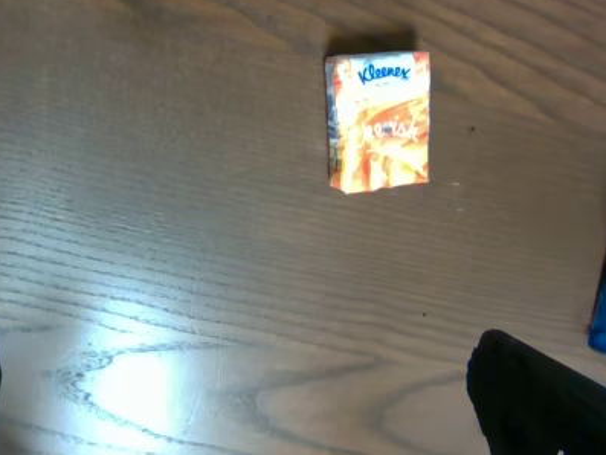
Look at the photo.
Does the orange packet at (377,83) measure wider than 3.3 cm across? yes
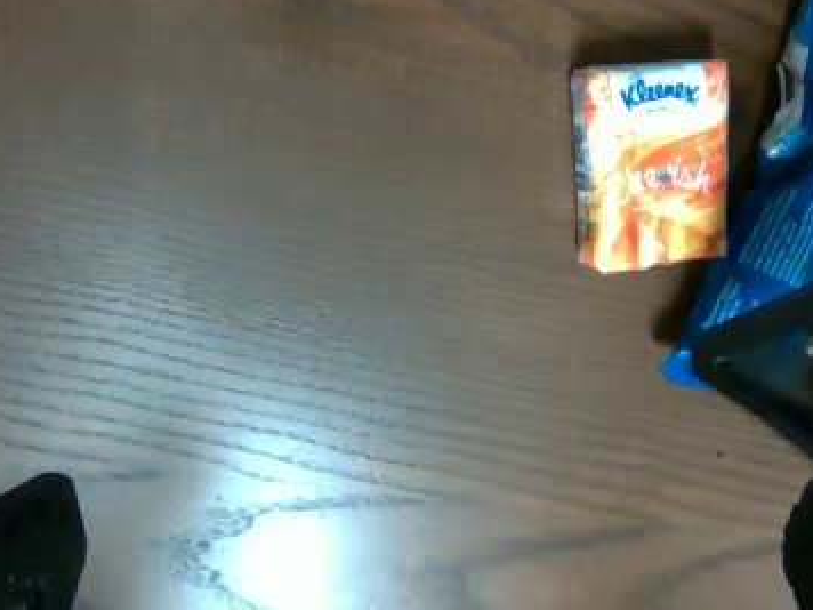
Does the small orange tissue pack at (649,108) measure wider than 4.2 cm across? yes
